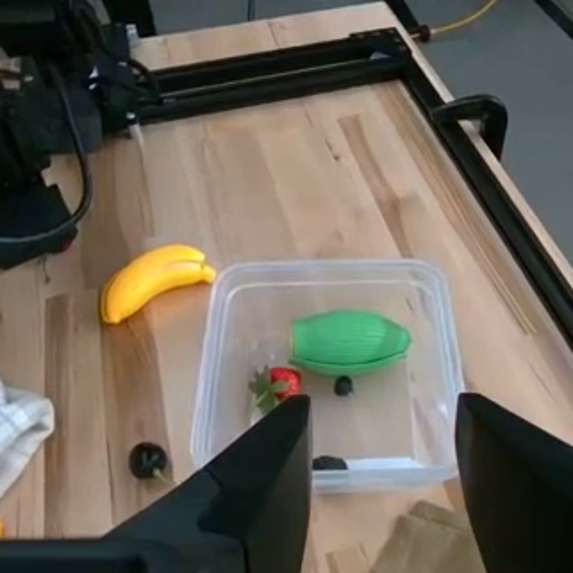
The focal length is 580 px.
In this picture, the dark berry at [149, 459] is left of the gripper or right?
Left
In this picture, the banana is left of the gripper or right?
Left
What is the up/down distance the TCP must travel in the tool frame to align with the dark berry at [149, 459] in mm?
Down 174 mm
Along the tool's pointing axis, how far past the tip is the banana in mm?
371 mm
